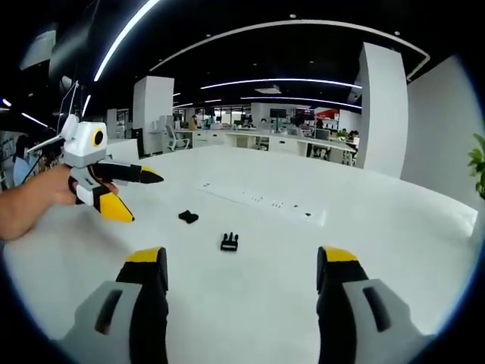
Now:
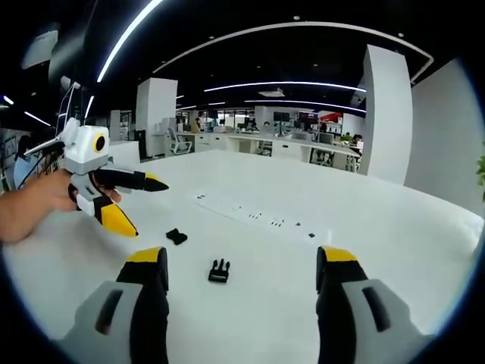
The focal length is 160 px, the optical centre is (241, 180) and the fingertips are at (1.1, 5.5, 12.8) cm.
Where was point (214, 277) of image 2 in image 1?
[224, 247]
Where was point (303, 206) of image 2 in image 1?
[301, 192]
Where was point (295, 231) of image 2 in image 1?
[293, 212]
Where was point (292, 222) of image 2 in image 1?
[291, 204]
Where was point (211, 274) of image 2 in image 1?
[222, 245]
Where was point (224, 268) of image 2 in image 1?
[233, 240]
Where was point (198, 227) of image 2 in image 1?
[206, 209]
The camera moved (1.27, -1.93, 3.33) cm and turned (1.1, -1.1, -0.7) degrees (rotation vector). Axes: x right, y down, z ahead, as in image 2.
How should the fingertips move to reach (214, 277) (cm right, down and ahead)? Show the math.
Match in image 1: (224, 247)
Lens distortion: too large to triangulate
Estimated depth: about 14.3 cm
Right of the camera: about -2.9 cm
Down from the camera: about 10.2 cm
From the fingertips = (right, down, depth) - fingertips = (-2.9, 10.2, 14.3) - (1.1, 5.5, 12.8) = (-4.0, 4.7, 1.5) cm
Would the fingertips close on that exact spot? no
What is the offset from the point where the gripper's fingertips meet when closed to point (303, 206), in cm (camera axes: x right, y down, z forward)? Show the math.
Match in image 1: (301, 192)
Lens distortion: too large to triangulate
Estimated depth: about 31.4 cm
Right of the camera: about 13.0 cm
Down from the camera: about 5.5 cm
From the fingertips = (right, down, depth) - fingertips = (13.0, 5.5, 31.4) - (1.1, 5.5, 12.8) = (11.9, 0.0, 18.6) cm
Would the fingertips close on that exact spot? no
